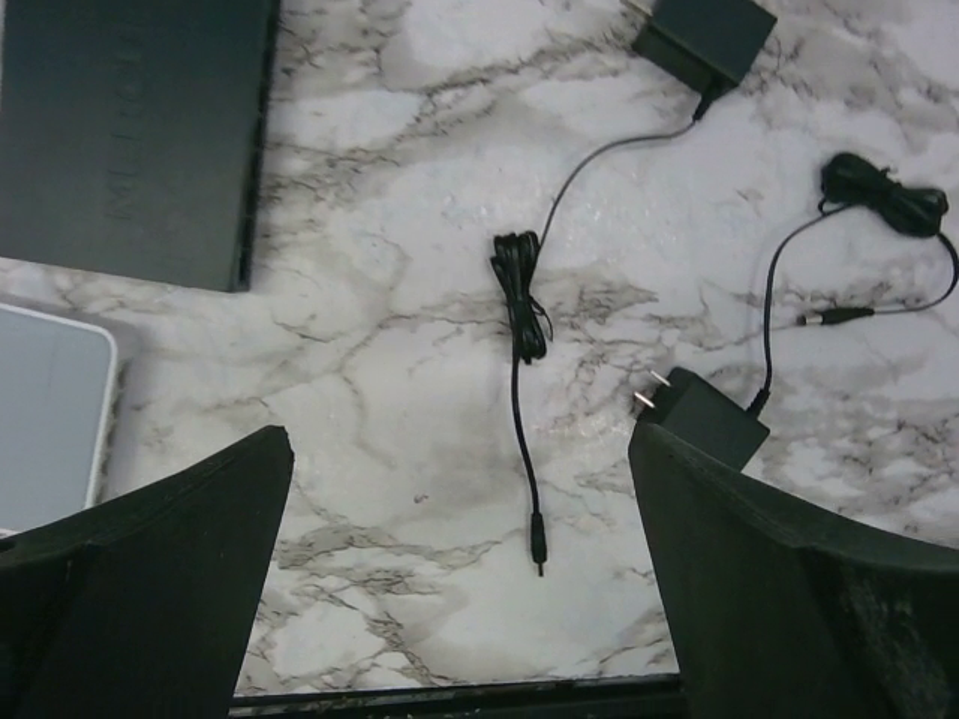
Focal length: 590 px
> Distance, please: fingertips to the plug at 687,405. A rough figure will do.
16 centimetres
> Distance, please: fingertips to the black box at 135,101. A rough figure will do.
21 centimetres
